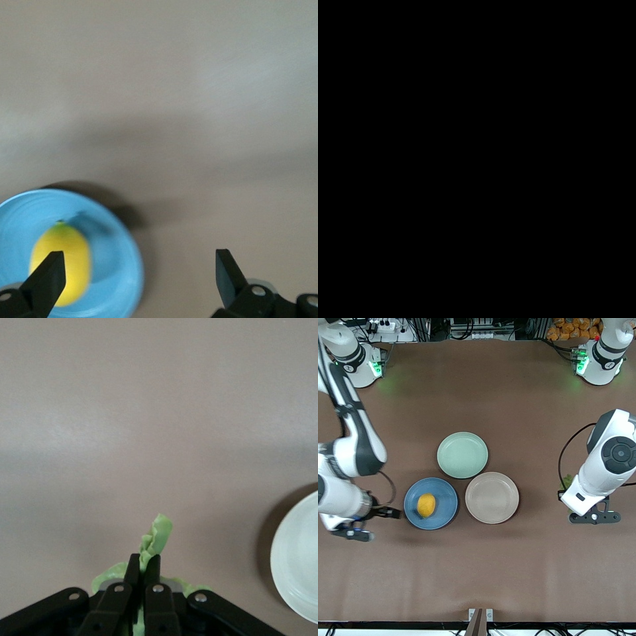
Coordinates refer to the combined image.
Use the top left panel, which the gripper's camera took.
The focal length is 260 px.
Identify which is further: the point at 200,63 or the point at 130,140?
the point at 130,140

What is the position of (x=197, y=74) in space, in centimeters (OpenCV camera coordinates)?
(4.2, -9.1, 27.5)

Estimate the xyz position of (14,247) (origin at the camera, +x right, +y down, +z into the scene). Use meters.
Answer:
(-0.184, 0.112, 0.322)

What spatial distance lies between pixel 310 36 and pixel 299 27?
0.048 ft

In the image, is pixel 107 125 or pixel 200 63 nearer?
pixel 200 63

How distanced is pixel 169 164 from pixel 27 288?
0.663ft

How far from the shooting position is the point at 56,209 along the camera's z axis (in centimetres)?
30.7

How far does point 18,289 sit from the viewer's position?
11.1 centimetres

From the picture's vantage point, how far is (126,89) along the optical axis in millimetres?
286

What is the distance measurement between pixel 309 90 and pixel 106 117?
8.64 inches

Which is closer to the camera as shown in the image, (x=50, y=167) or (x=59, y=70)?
(x=59, y=70)

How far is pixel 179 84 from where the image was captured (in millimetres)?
279

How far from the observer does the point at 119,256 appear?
0.31m

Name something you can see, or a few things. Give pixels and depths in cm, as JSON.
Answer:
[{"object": "blue plate", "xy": [10, 221], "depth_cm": 31.3}]

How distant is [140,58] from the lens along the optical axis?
0.28m

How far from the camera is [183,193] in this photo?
29.9 cm

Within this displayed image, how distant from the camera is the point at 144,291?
0.33 meters

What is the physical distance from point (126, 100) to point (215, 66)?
103mm
